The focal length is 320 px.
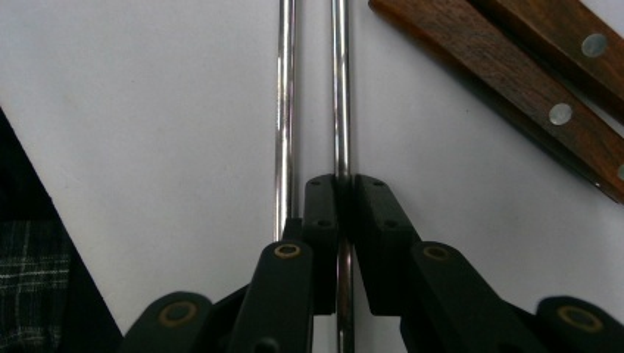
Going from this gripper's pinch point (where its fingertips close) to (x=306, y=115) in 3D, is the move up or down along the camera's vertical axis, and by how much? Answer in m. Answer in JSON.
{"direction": "up", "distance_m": 0.025}

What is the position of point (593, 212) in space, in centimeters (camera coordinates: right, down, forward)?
(8.9, 1.1, 10.0)

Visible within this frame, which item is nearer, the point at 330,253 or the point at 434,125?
the point at 330,253

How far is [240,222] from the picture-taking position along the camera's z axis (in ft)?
0.349

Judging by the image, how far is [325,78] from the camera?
0.095m

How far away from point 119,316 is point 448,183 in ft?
0.408

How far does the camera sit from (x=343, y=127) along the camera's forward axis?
0.320 feet

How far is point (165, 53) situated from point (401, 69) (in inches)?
2.77

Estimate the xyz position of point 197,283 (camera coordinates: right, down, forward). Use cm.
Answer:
(-4.0, 3.7, 11.2)

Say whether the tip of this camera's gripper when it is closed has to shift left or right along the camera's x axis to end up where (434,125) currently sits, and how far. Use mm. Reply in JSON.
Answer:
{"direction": "right", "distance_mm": 29}

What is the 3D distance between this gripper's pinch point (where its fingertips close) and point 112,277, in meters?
0.085

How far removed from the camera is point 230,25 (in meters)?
0.093

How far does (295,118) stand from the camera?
9.8 cm

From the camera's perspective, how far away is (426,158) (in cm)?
9.9

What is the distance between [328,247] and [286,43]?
60 millimetres

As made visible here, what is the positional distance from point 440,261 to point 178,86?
0.285ft

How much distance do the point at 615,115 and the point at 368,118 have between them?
6.9 centimetres

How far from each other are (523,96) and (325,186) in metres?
0.058

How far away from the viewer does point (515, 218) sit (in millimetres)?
102

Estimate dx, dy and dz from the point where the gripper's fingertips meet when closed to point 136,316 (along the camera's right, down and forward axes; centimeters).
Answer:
(-7.3, 4.5, 0.4)

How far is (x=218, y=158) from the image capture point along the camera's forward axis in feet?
0.334

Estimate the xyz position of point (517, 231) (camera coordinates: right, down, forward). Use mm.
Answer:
(66, 18, 103)

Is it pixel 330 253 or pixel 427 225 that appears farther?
pixel 427 225

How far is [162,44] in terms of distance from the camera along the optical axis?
0.312 feet

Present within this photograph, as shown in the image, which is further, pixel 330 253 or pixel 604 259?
pixel 604 259
